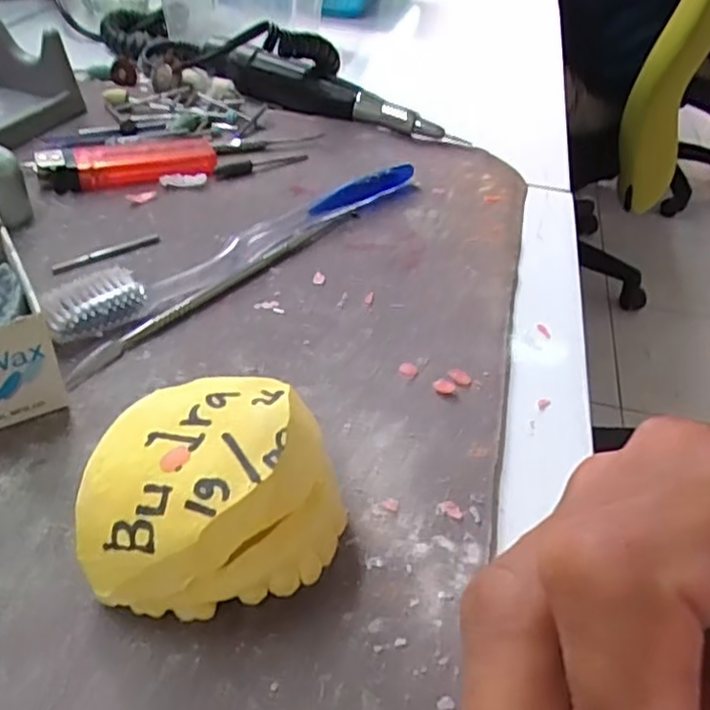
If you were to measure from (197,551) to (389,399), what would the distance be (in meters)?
0.093

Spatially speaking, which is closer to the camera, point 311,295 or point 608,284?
point 311,295

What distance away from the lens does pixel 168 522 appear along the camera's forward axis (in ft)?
0.482

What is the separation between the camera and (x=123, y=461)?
0.518 feet

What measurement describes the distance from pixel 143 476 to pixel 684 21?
4.145ft

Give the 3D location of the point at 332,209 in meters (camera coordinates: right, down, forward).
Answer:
(-0.010, -0.064, 0.302)

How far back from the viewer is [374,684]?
152 millimetres

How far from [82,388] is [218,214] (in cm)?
11.3

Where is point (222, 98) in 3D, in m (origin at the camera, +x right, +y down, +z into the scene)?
(-0.073, -0.142, 0.380)

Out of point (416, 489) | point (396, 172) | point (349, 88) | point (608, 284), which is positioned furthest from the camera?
point (608, 284)

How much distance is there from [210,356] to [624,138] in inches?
45.92

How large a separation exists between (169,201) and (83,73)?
0.172 metres

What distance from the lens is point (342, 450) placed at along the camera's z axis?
0.665 ft

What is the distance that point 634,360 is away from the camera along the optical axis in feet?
4.520

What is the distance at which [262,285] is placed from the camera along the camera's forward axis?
262 millimetres

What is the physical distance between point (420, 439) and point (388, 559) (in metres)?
0.044

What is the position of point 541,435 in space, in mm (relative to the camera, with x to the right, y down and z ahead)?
(60, 26, 222)

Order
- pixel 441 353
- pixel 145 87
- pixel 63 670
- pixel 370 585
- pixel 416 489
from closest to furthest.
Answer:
pixel 63 670, pixel 370 585, pixel 416 489, pixel 441 353, pixel 145 87

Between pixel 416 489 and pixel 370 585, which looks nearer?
pixel 370 585

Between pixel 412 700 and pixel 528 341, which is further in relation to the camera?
pixel 528 341

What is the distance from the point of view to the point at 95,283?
0.237 metres

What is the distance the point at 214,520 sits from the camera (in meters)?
0.145

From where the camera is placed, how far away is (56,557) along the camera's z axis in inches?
6.70
